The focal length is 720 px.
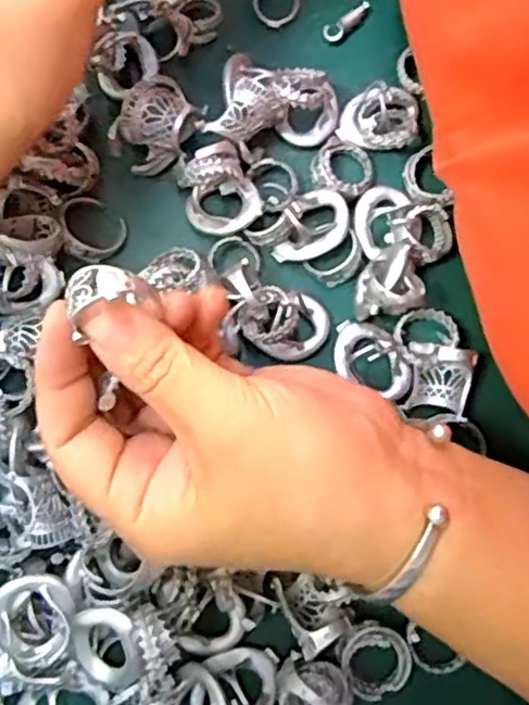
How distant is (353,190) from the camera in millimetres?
309

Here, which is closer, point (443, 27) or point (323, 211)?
point (443, 27)

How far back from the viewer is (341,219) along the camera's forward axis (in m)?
0.30

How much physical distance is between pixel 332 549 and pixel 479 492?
52mm

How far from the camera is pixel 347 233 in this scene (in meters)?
0.30

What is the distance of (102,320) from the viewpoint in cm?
19.9

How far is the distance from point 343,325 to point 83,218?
0.396 feet

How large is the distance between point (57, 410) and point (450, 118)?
0.16 meters

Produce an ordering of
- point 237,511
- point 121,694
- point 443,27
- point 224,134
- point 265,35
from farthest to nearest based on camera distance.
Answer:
point 265,35 > point 224,134 > point 121,694 > point 443,27 > point 237,511

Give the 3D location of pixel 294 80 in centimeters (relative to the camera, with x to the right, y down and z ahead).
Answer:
(1.3, -11.5, 29.8)

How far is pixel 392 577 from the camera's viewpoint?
20.4 cm

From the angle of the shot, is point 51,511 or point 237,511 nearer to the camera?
point 237,511

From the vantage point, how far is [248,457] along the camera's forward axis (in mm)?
189

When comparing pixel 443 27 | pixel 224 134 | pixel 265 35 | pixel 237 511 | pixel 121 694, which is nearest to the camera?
pixel 237 511

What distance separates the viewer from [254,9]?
0.33m

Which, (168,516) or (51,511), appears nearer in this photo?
(168,516)

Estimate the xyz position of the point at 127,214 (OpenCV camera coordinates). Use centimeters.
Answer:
(-6.0, -6.1, 31.0)

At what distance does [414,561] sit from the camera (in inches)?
7.99

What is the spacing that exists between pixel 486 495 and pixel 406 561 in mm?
36

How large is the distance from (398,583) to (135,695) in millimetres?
114

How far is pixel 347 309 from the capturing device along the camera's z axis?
30.6 centimetres

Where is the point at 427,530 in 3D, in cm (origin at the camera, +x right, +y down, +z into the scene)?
(4.4, 4.8, 20.1)

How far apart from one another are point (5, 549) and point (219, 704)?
0.10 metres
